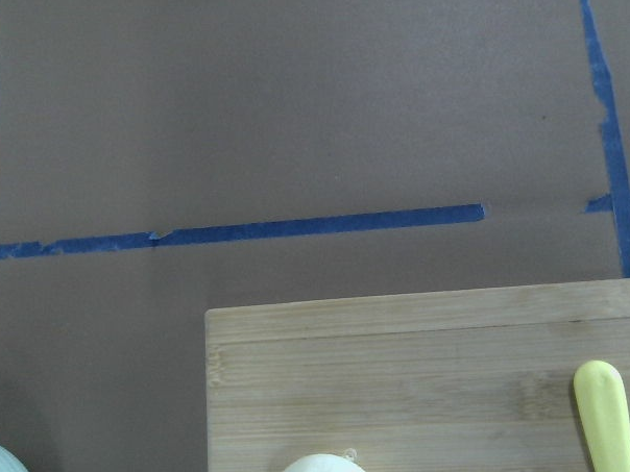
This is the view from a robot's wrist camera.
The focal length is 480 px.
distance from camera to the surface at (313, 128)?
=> Estimated at 29.8 centimetres.
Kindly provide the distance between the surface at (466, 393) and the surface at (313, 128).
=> Around 17.5 centimetres, point to point.
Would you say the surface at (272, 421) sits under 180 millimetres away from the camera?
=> Nope.
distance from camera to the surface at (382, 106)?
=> It's 29.3 centimetres away.
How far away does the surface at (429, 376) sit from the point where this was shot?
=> The depth is 24.8 centimetres.
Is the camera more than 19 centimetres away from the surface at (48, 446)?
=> Yep.
